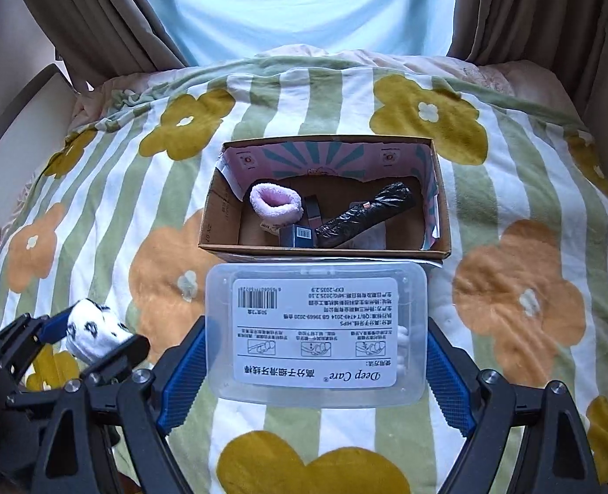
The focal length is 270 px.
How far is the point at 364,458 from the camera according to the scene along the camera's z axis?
0.248 metres

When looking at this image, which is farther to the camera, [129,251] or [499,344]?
[129,251]

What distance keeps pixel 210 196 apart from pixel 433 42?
3.081 feet

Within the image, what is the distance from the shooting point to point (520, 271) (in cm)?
32.5

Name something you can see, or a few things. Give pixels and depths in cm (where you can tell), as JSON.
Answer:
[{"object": "bright window", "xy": [305, 1]}, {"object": "white label", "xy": [315, 329], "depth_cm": 9.2}]

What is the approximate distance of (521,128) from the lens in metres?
0.391

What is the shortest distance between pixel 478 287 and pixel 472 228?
0.094m

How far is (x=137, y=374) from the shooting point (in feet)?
0.237

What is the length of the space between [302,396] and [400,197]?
31.6 centimetres

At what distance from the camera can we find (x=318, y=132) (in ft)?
1.513

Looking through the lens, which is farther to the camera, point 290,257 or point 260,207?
point 260,207

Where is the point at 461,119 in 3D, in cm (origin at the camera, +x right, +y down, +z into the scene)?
(31.2, -25.5, 42.5)

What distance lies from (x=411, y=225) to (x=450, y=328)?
0.163 m

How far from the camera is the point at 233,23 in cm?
71.7

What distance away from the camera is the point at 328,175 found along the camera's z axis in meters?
0.433

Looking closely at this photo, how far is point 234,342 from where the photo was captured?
9.6 centimetres

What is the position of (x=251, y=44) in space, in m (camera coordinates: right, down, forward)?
(-0.209, -0.779, 0.808)

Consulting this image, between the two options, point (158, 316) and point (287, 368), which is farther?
point (158, 316)
